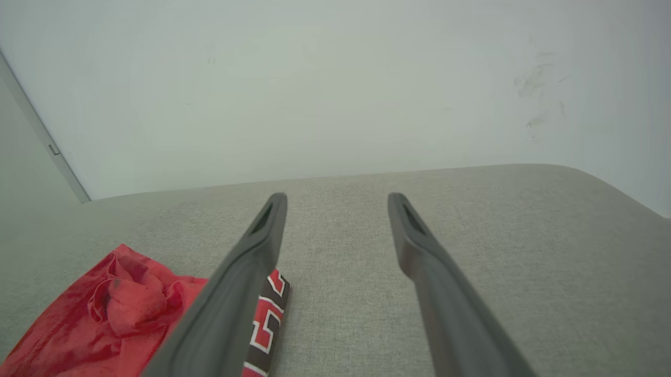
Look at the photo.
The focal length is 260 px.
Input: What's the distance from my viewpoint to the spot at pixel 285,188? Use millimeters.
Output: 488 millimeters.
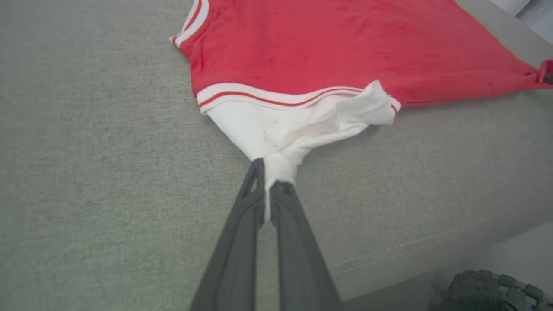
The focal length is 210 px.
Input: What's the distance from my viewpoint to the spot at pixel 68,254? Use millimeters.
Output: 124 millimeters.
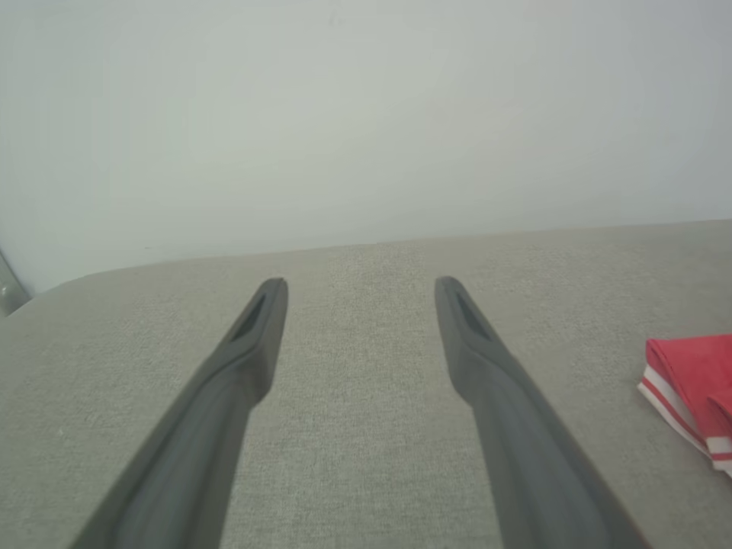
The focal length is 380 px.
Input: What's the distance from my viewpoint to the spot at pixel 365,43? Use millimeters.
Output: 523 millimeters.
